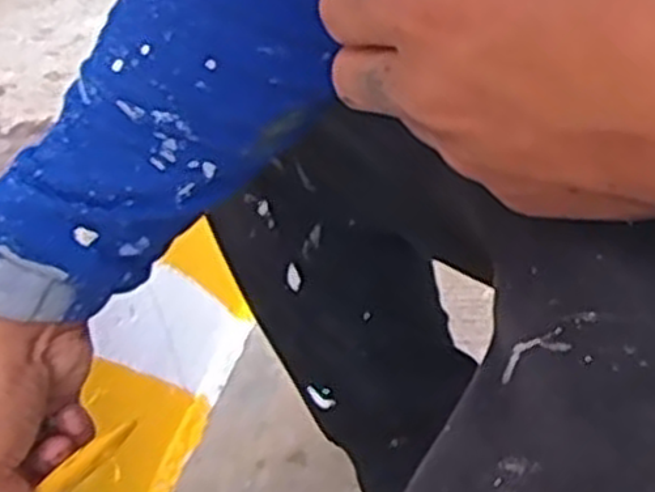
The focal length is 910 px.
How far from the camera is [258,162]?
0.419 m

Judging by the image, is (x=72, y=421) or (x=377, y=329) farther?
(x=377, y=329)

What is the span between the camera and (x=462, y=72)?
22.7 cm

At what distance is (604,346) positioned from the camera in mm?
194

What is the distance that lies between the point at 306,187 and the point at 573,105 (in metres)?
0.339

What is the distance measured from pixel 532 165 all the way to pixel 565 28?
0.128ft

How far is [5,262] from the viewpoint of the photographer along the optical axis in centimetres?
40.9

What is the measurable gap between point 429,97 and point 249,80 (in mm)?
162

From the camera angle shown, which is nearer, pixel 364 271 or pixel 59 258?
pixel 59 258

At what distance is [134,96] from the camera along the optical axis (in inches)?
15.28

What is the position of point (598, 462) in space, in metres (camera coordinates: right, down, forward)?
(0.045, 0.036, 0.147)

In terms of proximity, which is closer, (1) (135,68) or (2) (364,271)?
(1) (135,68)

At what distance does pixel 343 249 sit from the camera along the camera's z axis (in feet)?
1.803

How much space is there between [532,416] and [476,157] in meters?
0.090

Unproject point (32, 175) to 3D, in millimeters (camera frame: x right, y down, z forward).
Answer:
(-123, -29, 406)

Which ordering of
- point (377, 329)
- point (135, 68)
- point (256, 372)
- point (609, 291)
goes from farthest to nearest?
point (256, 372)
point (377, 329)
point (135, 68)
point (609, 291)

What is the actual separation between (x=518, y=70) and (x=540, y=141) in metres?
0.019

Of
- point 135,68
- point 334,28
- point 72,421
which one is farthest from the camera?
point 72,421

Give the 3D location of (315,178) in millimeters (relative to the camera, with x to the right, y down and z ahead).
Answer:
(-6, -39, 544)

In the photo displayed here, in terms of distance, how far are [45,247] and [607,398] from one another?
29.5 cm

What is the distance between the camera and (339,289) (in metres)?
0.552

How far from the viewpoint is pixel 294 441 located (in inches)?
31.81

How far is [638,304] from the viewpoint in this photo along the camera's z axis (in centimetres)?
20.8
